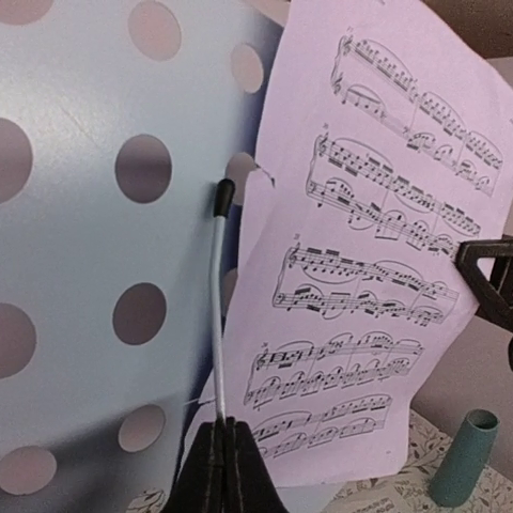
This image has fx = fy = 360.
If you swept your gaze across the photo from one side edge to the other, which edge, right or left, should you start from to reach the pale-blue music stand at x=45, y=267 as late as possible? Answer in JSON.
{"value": "right"}
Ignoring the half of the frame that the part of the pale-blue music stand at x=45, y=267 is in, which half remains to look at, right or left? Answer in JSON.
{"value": "right"}
